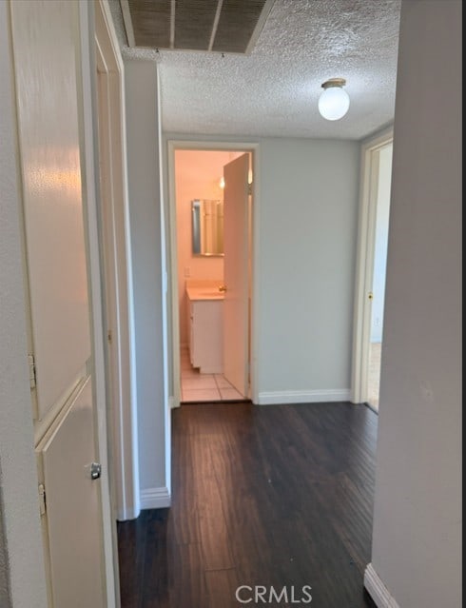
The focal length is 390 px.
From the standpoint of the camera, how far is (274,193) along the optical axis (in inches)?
131

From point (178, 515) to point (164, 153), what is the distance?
2572mm

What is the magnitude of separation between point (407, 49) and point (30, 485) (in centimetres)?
162

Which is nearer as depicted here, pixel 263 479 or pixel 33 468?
pixel 33 468

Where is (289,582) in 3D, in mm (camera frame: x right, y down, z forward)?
(240, 1184, 1655)

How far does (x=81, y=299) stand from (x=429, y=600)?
1428 millimetres

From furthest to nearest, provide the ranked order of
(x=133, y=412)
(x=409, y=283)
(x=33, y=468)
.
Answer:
(x=133, y=412) → (x=409, y=283) → (x=33, y=468)

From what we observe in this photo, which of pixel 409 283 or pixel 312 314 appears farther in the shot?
pixel 312 314

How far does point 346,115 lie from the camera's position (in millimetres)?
2748

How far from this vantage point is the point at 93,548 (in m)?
1.03

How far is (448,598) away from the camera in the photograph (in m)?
1.17

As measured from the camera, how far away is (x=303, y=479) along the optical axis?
2.40 metres

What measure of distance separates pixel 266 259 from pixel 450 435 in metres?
2.40

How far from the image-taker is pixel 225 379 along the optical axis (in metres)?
4.16

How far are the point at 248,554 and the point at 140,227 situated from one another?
1.64 meters

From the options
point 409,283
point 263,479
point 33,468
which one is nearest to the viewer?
point 33,468

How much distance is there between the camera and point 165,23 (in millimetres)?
1581

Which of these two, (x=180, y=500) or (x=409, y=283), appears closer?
(x=409, y=283)

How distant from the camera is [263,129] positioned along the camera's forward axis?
3086mm

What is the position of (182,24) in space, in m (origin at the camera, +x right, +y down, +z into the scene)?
(-0.21, -1.14, 1.59)

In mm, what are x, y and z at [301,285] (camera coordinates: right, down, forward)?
(616, -161, 3480)

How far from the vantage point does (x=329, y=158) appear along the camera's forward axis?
3350 millimetres

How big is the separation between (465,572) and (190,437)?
6.82ft
